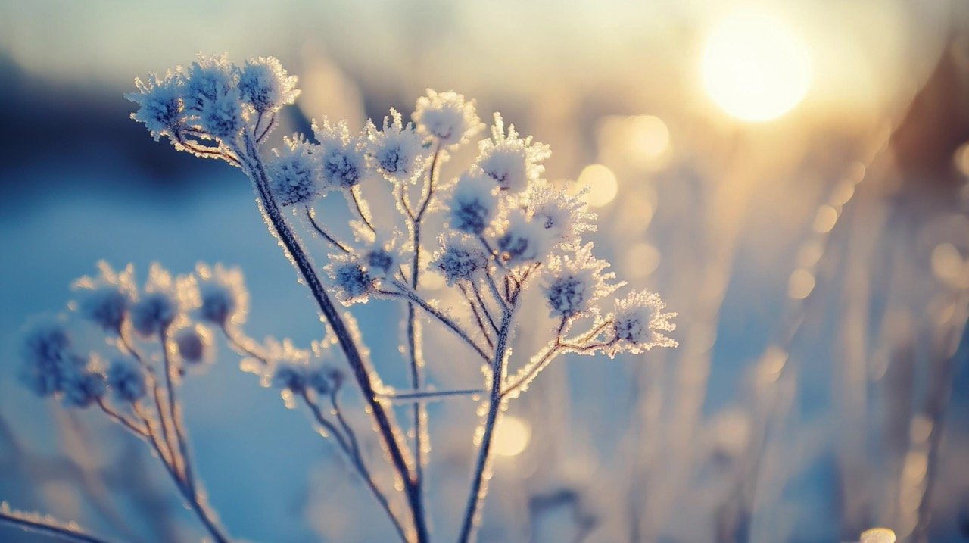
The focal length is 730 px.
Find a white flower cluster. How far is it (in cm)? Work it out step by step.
Pixel: (126, 321)
Edges: (20, 376), (242, 286)
Size in the image = √((242 − 20)² + (376 − 286)²) = 240 px
Real size ≈ 4.0 cm
Distance = focal length × real size / size in the image = 730 × 4.0 / 240 = 12.2 cm
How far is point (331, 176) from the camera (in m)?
0.089
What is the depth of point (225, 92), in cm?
8.7
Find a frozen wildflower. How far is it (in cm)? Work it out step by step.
Pixel: (44, 355)
Edges: (38, 394), (49, 317)
Size in the image = √((49 − 38)² + (394 − 317)²) = 78 px
Real size ≈ 1.3 cm
Distance = focal length × real size / size in the image = 730 × 1.3 / 78 = 12.2 cm
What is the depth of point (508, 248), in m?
0.082
